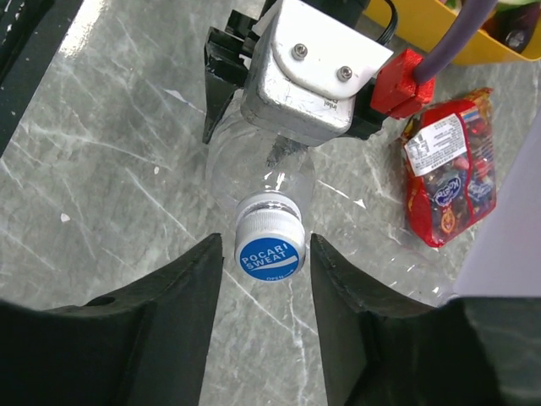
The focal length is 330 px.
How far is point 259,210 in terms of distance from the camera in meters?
0.141

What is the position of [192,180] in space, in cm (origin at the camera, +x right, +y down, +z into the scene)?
(-10.1, -2.4, 39.7)

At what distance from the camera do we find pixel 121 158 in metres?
0.362

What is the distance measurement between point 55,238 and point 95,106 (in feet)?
0.479

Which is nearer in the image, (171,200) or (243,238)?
(243,238)

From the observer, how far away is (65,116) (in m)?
0.334

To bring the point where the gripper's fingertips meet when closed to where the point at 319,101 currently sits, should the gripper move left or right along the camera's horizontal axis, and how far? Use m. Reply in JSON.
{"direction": "right", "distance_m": 0.022}

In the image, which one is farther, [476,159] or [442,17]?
[476,159]

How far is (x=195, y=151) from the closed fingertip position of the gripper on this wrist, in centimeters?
27.0

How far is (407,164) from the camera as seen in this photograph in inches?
19.01

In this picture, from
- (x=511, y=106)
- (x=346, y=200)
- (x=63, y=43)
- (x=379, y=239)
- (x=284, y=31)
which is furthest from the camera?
(x=511, y=106)

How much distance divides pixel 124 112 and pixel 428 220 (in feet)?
1.406

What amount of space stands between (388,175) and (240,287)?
0.918ft

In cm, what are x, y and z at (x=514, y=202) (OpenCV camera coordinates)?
(44.8, 0.3, 62.1)

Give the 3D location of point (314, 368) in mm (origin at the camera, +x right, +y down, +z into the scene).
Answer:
(60, 268, 531)

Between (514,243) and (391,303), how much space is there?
657 mm

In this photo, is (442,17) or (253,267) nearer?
(253,267)

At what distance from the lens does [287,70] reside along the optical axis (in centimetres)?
12.0

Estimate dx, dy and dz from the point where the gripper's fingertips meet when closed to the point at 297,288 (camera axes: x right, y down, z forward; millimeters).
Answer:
(36, 109, 339)

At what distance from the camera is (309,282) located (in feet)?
1.621

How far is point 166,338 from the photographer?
0.260ft

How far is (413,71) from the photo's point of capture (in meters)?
0.117

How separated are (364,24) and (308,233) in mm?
296

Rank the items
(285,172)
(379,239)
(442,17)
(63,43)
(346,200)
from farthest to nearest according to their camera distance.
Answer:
(379,239)
(346,200)
(442,17)
(63,43)
(285,172)

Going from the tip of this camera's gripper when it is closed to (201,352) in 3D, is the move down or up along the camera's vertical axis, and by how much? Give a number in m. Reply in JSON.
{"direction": "down", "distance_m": 0.033}

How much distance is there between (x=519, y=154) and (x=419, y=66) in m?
0.676

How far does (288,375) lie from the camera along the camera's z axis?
1.681 ft
